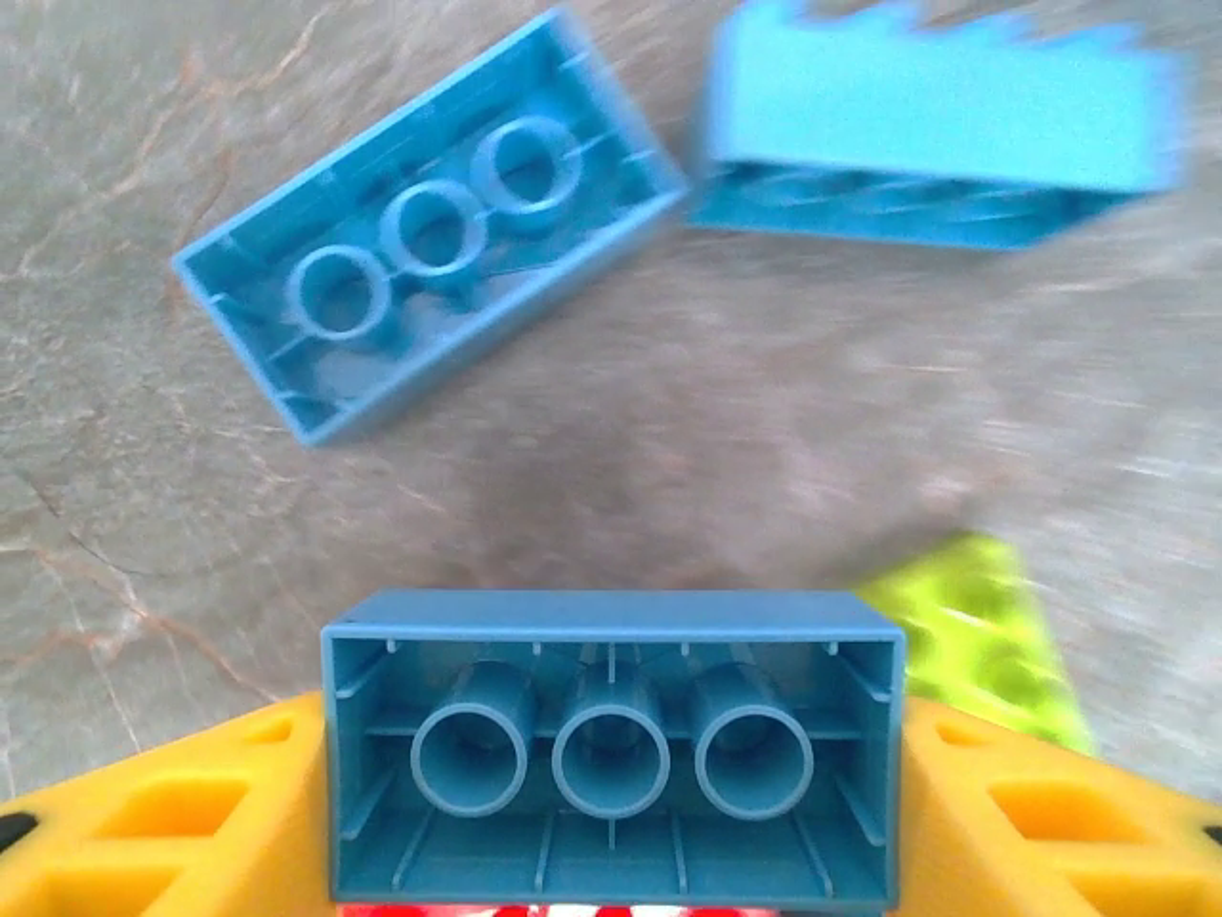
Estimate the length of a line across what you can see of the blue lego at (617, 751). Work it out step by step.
Real span ≈ 6.2 cm
Opposite edges: (328, 749), (897, 753)
Apparent span = √((897 - 328)² + (753 - 749)²) = 569 px
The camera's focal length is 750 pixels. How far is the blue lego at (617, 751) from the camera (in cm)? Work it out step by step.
Distance from the camera = focal length · real span / apparent span = 750 · 6.2 / 569 = 8.2 cm
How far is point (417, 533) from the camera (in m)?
0.126
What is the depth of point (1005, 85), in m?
0.102
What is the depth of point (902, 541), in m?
0.133
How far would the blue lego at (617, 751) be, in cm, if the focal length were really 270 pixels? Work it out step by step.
Distance from the camera = focal length · real span / apparent span = 270 · 6.2 / 569 = 2.9 cm
